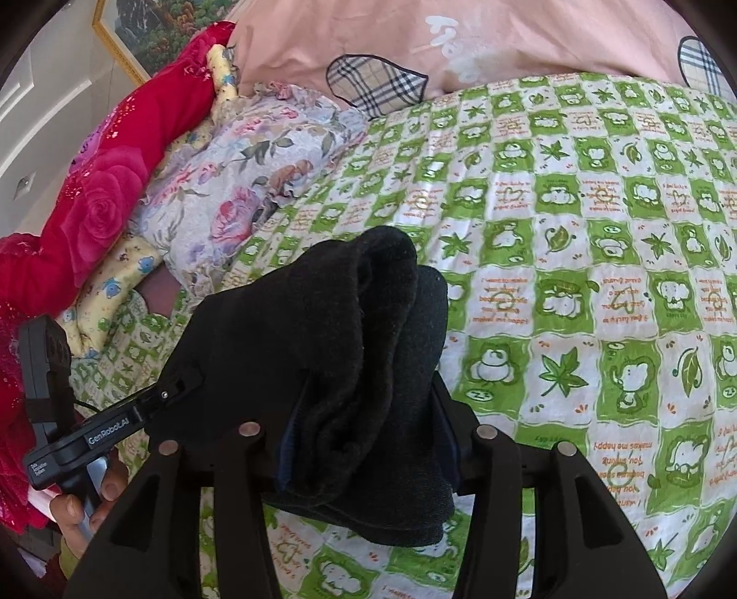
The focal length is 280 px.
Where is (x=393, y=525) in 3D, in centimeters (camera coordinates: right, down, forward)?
(1.1, 8.6, 8.5)

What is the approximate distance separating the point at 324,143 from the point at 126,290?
1.371ft

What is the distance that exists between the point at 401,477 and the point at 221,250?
396mm

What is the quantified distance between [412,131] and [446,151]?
8.5 centimetres

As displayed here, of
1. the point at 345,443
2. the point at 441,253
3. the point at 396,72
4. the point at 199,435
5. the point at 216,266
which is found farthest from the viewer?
the point at 216,266

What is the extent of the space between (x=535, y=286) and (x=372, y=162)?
0.852ft

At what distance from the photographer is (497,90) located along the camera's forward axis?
239 millimetres

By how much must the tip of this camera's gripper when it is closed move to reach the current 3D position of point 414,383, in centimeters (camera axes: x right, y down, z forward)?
(1.8, -0.7, -2.6)

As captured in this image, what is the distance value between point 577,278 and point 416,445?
0.444ft

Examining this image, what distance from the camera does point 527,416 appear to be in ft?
0.38

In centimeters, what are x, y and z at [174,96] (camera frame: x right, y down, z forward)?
(-35.0, -37.8, 32.2)

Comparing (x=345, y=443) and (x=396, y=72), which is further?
(x=396, y=72)

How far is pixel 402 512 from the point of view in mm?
85

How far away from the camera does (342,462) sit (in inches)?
3.26

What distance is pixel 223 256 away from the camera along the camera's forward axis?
0.38 m

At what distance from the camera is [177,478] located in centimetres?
5.2

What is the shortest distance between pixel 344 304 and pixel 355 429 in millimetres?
44

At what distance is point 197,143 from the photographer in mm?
389

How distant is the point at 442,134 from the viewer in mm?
271

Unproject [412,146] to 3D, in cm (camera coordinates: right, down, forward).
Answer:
(5.5, -18.5, 29.5)

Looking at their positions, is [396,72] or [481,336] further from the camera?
[396,72]

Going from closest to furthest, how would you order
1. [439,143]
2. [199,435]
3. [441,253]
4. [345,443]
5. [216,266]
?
1. [345,443]
2. [199,435]
3. [441,253]
4. [439,143]
5. [216,266]

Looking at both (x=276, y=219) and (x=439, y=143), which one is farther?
(x=276, y=219)

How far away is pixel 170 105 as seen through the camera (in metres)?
0.32

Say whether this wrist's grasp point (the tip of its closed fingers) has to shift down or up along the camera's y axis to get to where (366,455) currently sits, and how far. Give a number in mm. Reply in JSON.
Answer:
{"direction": "down", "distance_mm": 20}

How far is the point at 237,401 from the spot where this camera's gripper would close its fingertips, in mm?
82

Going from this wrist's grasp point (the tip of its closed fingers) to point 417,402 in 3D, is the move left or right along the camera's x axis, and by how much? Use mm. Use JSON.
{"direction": "right", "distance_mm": 18}
